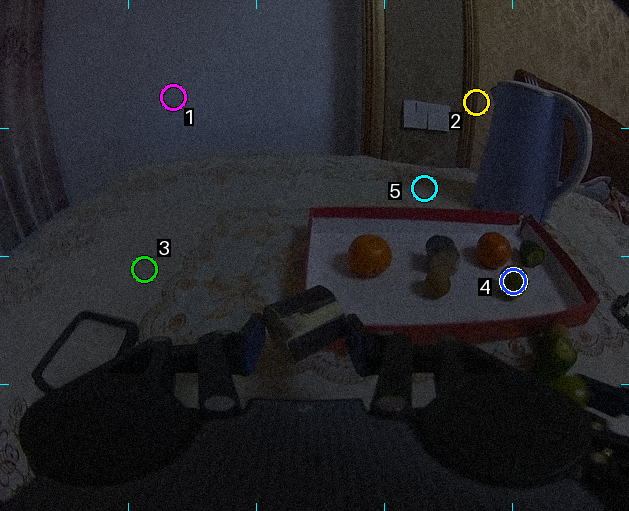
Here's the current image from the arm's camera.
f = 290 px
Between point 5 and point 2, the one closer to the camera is point 5.
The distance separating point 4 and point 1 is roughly 104 cm.
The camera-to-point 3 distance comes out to 31 cm.
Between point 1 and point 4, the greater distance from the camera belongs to point 1.
